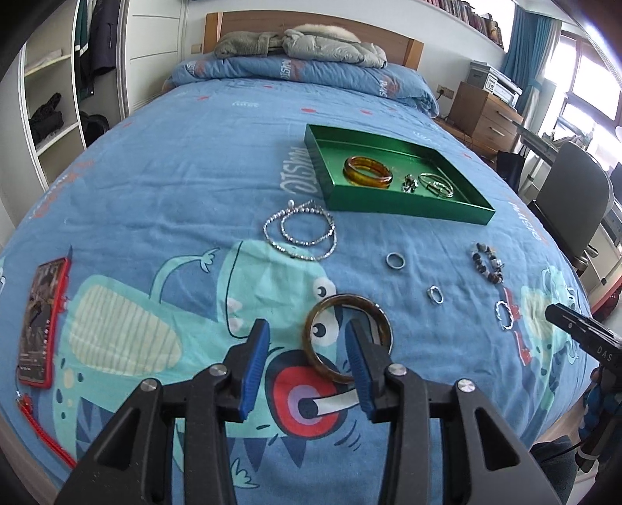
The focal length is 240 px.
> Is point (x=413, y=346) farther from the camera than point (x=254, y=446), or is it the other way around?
Point (x=413, y=346).
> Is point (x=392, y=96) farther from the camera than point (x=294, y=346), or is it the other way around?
Point (x=392, y=96).
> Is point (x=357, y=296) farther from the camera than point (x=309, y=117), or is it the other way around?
Point (x=309, y=117).
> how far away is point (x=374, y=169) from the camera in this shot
About 35.0 cm.
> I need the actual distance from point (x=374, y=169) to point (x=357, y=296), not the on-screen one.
About 24.1 cm.
